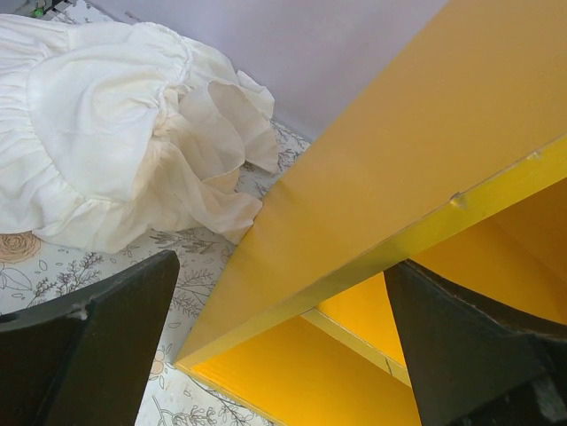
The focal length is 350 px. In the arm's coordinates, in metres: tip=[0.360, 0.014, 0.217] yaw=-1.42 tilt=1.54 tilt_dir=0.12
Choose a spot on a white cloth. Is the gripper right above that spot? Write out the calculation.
White cloth: at (130, 124)
Spot straight below the gripper: (148, 362)
Offset right in the image ≈ -0.076 m
Offset up in the image ≈ 0.156 m
Image right, in the arm's axes = (cos(yaw), sin(yaw)) = (cos(-1.42), sin(-1.42)) = (0.150, -0.989)
Image up, in the arm's axes = (-sin(yaw), cos(yaw)) = (0.989, 0.150)
Move = offset right × image right + offset up × image up = -0.076 × (0.150, -0.989) + 0.156 × (0.989, 0.150) = (0.143, 0.099) m
New position = tip + move = (0.360, 0.014) + (0.143, 0.099) = (0.503, 0.113) m
Distance to move = √(0.143² + 0.099²) = 0.174 m
Lined up (within 0.02 m)? 0.174 ≥ 0.02, so no
